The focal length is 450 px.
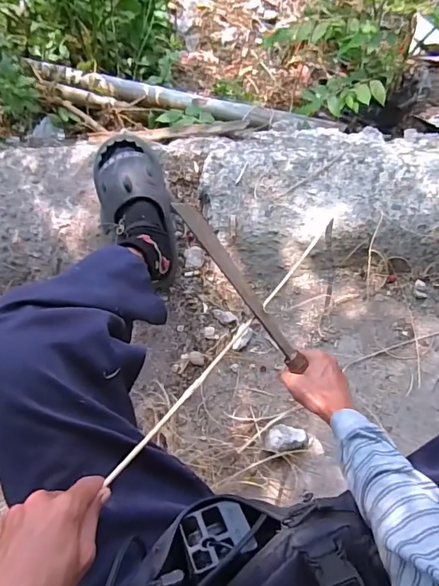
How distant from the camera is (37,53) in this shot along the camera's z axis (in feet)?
4.433

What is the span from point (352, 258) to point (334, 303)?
0.100 metres

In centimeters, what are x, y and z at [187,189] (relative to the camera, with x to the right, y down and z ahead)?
(-7.2, -23.5, 105.2)

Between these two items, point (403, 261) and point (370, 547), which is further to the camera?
point (403, 261)

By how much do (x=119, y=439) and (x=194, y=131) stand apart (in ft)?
2.845

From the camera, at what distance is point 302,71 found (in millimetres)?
1602

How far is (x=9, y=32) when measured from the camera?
1549 millimetres

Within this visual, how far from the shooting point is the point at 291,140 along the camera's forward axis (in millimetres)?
1013

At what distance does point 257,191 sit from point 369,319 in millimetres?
353

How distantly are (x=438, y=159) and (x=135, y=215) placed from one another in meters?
0.626

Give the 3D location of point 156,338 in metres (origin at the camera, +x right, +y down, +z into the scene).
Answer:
(-0.134, 0.100, 0.976)

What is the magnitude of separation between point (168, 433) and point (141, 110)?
93.5 cm

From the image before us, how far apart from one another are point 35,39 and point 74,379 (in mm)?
1365

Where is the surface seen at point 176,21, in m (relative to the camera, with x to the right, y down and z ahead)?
(-0.161, -1.040, 1.815)

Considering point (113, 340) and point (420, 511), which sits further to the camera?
point (113, 340)

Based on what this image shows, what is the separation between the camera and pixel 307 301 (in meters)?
0.949

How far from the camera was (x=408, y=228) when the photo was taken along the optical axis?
885 millimetres

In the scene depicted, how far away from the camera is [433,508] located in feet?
1.407

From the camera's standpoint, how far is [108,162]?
90.2cm

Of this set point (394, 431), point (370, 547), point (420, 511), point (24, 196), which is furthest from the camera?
point (24, 196)

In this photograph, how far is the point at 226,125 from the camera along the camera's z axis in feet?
3.674

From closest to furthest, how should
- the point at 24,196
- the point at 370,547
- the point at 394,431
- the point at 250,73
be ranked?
the point at 370,547, the point at 394,431, the point at 24,196, the point at 250,73
